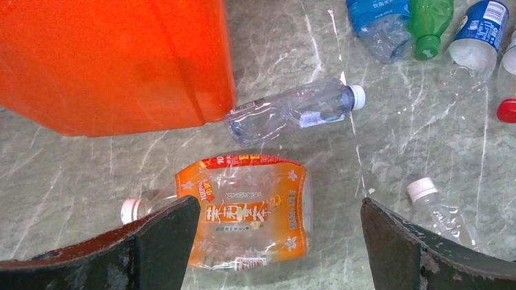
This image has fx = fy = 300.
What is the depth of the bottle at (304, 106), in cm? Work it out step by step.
Physical size ≈ 17.7 cm
Opposite edges: (227, 128), (363, 90)
Size in the image = √((363 − 227)² + (128 − 90)²) = 141 px
Depth = focal length × physical size / size in the image = 300 × 17.7 / 141 = 37.7 cm
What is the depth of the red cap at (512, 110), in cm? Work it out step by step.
Physical size ≈ 3.3 cm
Opposite edges: (512, 98), (512, 122)
Size in the image = 122 − 98 = 24 px
Depth = focal length × physical size / size in the image = 300 × 3.3 / 24 = 41.2 cm
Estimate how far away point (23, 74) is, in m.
0.239
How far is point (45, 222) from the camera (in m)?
0.340
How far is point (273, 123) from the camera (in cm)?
35.6
